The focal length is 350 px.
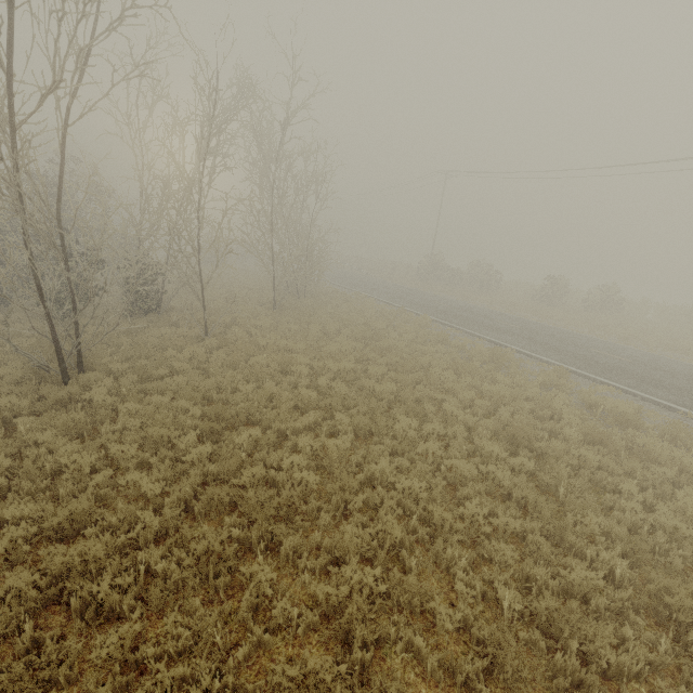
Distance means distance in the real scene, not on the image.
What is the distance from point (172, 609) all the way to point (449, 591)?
3.86 metres

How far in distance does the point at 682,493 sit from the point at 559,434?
269 cm

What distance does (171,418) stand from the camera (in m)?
8.23

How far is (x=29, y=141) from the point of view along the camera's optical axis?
8672 millimetres

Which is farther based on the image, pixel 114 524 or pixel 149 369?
pixel 149 369

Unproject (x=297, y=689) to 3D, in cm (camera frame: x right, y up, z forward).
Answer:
(-55, -384, 389)

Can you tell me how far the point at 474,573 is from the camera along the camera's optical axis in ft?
17.8

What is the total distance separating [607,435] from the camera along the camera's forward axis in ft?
31.3

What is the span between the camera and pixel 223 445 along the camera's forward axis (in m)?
7.64

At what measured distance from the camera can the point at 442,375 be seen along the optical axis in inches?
502

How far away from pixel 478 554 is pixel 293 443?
4.29m

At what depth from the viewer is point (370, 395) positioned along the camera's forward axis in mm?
10461

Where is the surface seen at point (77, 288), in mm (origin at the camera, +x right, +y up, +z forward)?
(-11333, 2440, 14594)

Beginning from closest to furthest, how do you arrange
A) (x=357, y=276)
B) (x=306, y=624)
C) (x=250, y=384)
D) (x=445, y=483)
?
(x=306, y=624)
(x=445, y=483)
(x=250, y=384)
(x=357, y=276)

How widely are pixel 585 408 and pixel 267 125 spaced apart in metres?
21.2

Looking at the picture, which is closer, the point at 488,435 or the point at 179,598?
the point at 179,598

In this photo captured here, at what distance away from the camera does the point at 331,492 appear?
6.34 m

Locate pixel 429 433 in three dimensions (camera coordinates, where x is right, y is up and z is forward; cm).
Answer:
(215, -227, 901)

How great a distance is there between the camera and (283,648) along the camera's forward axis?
14.0ft

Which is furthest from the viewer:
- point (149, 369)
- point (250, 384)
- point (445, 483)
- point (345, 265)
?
point (345, 265)

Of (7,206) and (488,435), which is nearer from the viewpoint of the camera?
(488,435)

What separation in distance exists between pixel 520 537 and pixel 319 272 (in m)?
19.1
